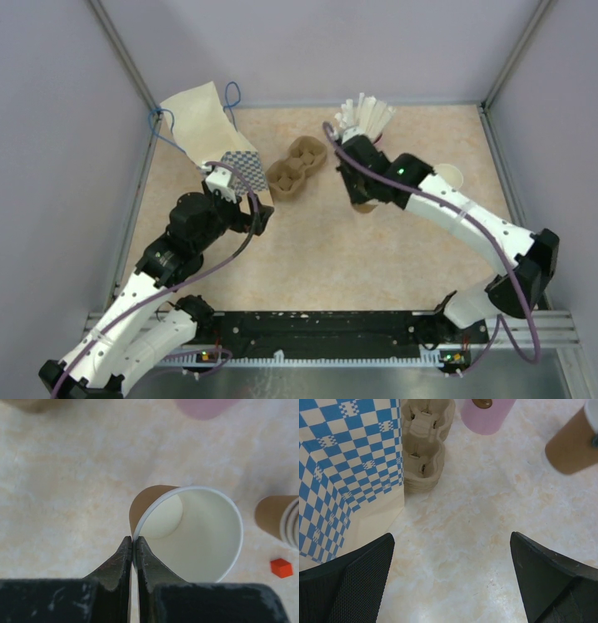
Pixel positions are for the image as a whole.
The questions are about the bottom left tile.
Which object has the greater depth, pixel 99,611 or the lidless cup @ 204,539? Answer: the lidless cup @ 204,539
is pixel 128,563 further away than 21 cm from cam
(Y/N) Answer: N
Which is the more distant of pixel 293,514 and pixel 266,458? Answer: pixel 266,458
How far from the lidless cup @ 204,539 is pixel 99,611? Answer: 18 cm
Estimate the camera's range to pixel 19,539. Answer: 33 cm
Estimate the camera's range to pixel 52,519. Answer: 34 cm
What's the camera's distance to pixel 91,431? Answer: 32 cm
